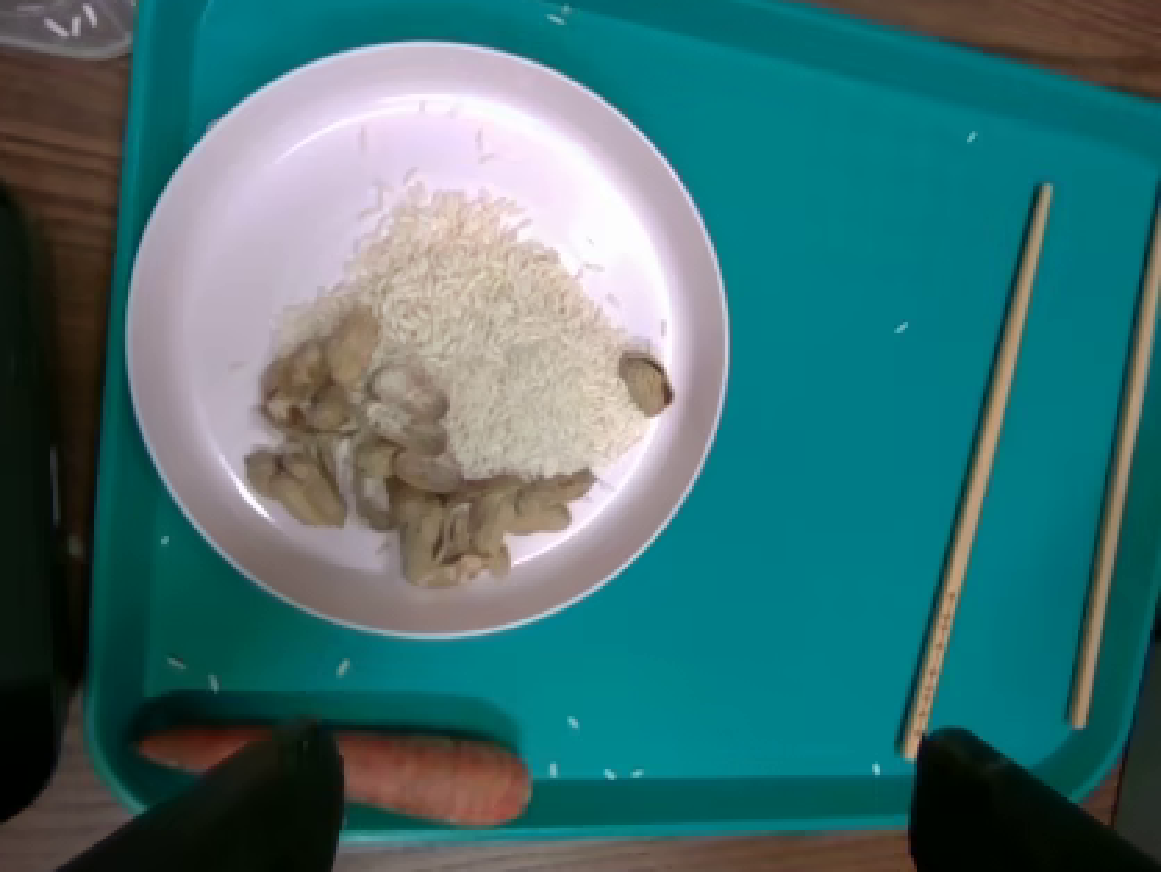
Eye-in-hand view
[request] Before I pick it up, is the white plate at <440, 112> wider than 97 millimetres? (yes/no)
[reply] Yes
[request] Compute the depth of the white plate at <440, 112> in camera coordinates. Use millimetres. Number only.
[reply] 283
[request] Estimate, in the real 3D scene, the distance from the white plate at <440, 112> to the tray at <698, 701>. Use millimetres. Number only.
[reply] 231
